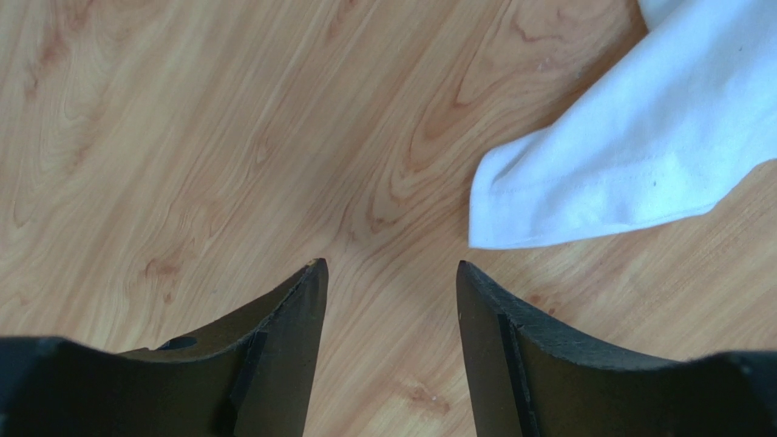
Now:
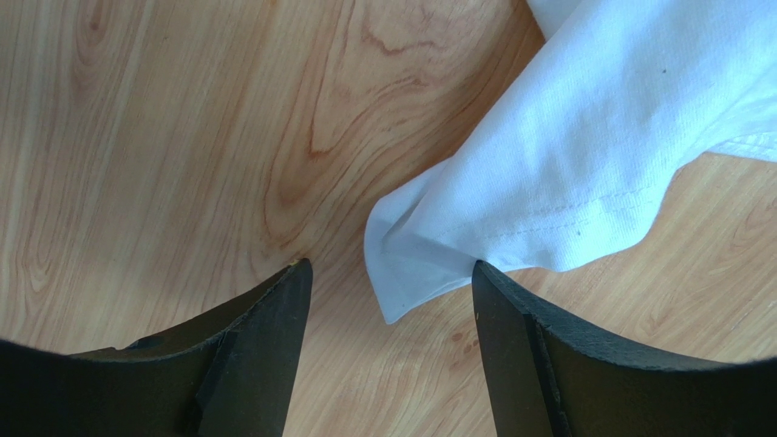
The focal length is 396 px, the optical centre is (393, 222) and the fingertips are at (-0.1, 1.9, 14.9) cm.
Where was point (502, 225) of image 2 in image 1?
[589, 175]
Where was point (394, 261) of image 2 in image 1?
[496, 202]
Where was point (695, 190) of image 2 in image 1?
out of view
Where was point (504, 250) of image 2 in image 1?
[584, 202]
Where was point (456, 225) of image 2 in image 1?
[550, 178]
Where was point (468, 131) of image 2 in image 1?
[570, 104]
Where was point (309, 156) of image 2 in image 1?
[453, 106]
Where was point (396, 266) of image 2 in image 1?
[496, 206]
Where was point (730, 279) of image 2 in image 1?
out of view
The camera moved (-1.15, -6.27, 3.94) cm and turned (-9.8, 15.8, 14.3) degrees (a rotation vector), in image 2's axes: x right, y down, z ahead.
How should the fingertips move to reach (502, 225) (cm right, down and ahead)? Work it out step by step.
Match in image 1: (589, 175)
Lens distortion: small
With the camera's turn undone = (589, 175) rotated by (9.8, -15.8, -14.3) degrees = (448, 79)
Parallax in y = 79 − 225 = -146 px
Pixels from centre = 79 − 222 = -143 px
Depth = (focal length × move down − pixels from centre × move ahead) / parallax = (396 × (-6.27) − (-143) × 3.94) / (-146) = (-2482.92 − (-563.42)) / (-146) = -1919.5 / (-146) = 13.1 cm
Right of the camera = (x − centre x) × depth / focal length = (502 − 393) × 13.1 / 396 = 3.6 cm
Down from the camera = (y − centre y) × depth / focal length = (225 − 222) × 13.1 / 396 = 0.1 cm
From the fingertips = (right, down, depth) − fingertips = (3.6, 0.1, 13.1) − (-0.1, 1.9, 14.9) = (3.7, -1.8, -1.8) cm
Between the fingers? no
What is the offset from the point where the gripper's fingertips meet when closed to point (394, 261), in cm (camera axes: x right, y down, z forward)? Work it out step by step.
Match in image 1: (496, 202)
Lens distortion: small
With the camera's turn undone = (496, 202) rotated by (9.8, -15.8, -14.3) degrees = (370, 123)
Parallax in y = 123 − 261 = -138 px
Pixels from centre = 123 − 222 = -99 px
Depth = (focal length × move down − pixels from centre × move ahead) / parallax = (396 × (-6.27) − (-99) × 3.94) / (-138) = (-2482.92 − (-390.06)) / (-138) = -2092.86 / (-138) = 15.2 cm
Right of the camera = (x − centre x) × depth / focal length = (394 − 393) × 15.2 / 396 = 0.0 cm
Down from the camera = (y − centre y) × depth / focal length = (261 − 222) × 15.2 / 396 = 1.5 cm
From the fingertips = (right, down, depth) − fingertips = (0.0, 1.5, 15.2) − (-0.1, 1.9, 14.9) = (0.1, -0.4, 0.3) cm
Between the fingers? yes
